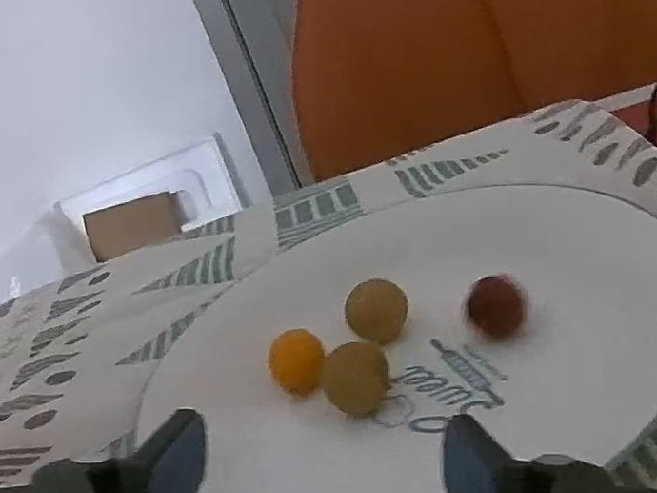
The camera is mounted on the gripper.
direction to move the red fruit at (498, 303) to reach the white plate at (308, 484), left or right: left
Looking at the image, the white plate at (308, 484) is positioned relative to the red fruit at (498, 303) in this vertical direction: down.
